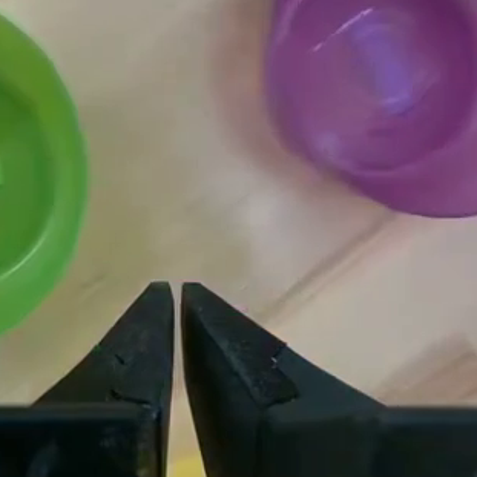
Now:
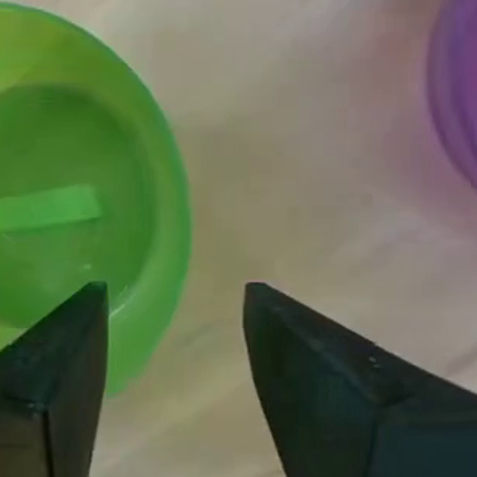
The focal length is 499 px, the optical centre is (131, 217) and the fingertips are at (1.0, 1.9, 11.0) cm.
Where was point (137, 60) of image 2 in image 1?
[41, 43]
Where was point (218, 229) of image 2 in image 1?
[105, 189]
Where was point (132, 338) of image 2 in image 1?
[33, 286]
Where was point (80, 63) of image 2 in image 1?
out of view
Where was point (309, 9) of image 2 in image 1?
[174, 14]
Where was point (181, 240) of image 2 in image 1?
[74, 199]
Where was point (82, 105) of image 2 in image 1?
out of view
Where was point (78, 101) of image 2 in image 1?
out of view
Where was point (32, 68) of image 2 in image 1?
out of view
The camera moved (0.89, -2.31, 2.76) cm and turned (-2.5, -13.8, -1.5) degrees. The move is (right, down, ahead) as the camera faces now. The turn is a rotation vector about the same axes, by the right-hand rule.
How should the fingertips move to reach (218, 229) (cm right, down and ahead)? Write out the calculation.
Match in image 1: (105, 189)
Lens distortion: small
Corrected for the turn = (105, 189) rotated by (2.5, 13.8, 1.5) degrees = (228, 167)
Parallax in y = 167 - 229 = -62 px
Pixels from centre = 167 - 217 = -50 px
Depth = (focal length × move down - pixels from centre × move ahead) / parallax = (499 × (-2.31) - (-50) × 2.76) / (-62) = (-1152.69 - (-138)) / (-62) = -1014.69 / (-62) = 16.4 cm
Right of the camera = (x - centre x) × depth / focal length = (218 - 131) × 16.4 / 499 = 2.9 cm
Down from the camera = (y - centre y) × depth / focal length = (229 - 217) × 16.4 / 499 = 0.4 cm
From the fingertips = (right, down, depth) - fingertips = (2.9, 0.4, 16.4) - (1.0, 1.9, 11.0) = (1.9, -1.5, 5.4) cm
Is that point where the fingertips would close? no
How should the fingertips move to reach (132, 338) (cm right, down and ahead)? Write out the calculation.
Match in image 1: (33, 286)
Lens distortion: small
Corrected for the turn = (33, 286) rotated by (2.5, 13.8, 1.5) degrees = (153, 262)
Parallax in y = 262 - 338 = -76 px
Pixels from centre = 262 - 217 = 45 px
Depth = (focal length × move down - pixels from centre × move ahead) / parallax = (499 × (-2.31) - 45 × 2.76) / (-76) = (-1152.69 - 124.2) / (-76) = -1276.89 / (-76) = 16.8 cm
Right of the camera = (x - centre x) × depth / focal length = (132 - 131) × 16.8 / 499 = 0.0 cm
Down from the camera = (y - centre y) × depth / focal length = (338 - 217) × 16.8 / 499 = 4.1 cm
From the fingertips = (right, down, depth) - fingertips = (0.0, 4.1, 16.8) - (1.0, 1.9, 11.0) = (-1.0, 2.2, 5.8) cm
Is that point where the fingertips would close? no
